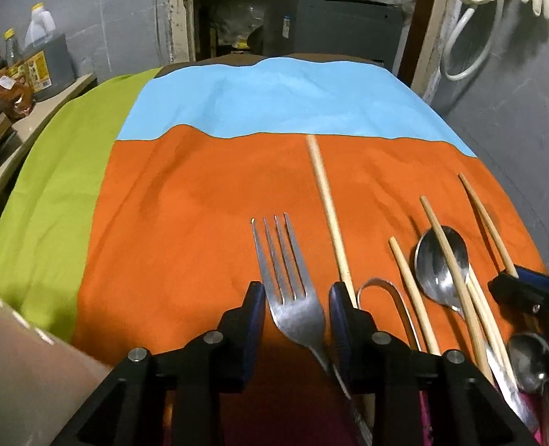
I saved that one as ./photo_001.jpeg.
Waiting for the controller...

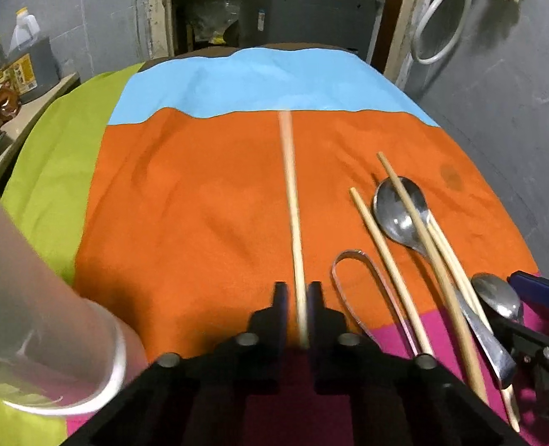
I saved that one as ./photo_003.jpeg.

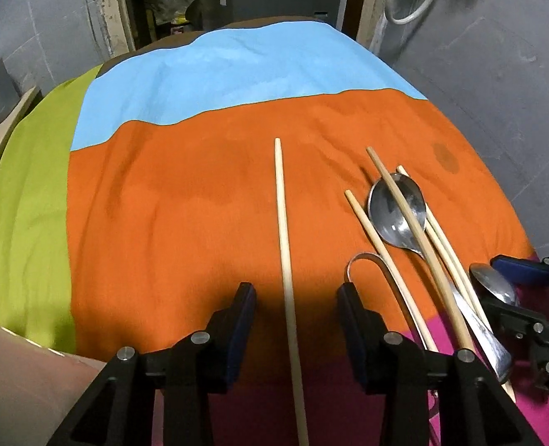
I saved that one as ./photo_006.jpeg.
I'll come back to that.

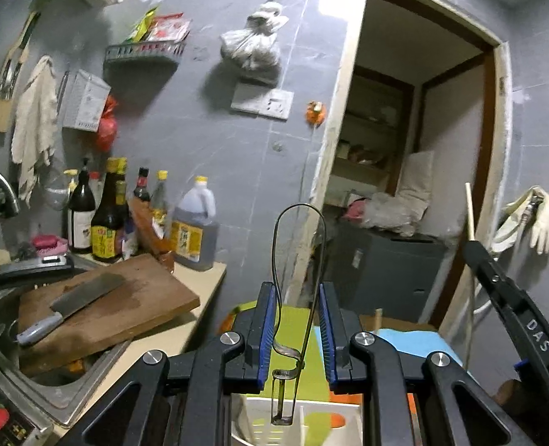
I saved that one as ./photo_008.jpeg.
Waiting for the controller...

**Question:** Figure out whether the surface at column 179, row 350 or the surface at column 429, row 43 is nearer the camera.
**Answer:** the surface at column 179, row 350

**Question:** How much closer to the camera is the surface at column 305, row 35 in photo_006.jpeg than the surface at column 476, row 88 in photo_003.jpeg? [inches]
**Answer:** 9.2 in

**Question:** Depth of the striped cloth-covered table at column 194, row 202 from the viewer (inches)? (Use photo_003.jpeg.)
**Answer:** 5.9 in

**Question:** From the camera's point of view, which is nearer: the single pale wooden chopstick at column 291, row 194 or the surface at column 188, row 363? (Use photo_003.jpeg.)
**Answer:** the surface at column 188, row 363

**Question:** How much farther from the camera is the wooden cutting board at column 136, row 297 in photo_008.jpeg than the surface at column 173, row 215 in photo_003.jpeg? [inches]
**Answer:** 10.6 in

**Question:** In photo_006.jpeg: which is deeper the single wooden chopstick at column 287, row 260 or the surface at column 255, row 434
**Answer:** the single wooden chopstick at column 287, row 260

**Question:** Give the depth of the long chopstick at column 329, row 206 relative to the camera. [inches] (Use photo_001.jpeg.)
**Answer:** 5.8 in

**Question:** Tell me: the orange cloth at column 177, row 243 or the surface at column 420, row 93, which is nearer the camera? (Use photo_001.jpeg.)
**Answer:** the orange cloth at column 177, row 243

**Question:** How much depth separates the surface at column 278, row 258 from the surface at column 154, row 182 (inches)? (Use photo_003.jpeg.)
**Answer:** 1.0 in

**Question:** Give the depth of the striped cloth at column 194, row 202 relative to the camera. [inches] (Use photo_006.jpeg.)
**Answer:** 5.7 in

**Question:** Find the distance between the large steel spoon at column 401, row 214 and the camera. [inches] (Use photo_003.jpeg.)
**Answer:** 5.5 in

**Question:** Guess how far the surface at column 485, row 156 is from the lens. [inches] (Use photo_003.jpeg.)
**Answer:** 20.9 in

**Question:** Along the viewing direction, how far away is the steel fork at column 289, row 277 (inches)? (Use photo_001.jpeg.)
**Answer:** 4.8 in

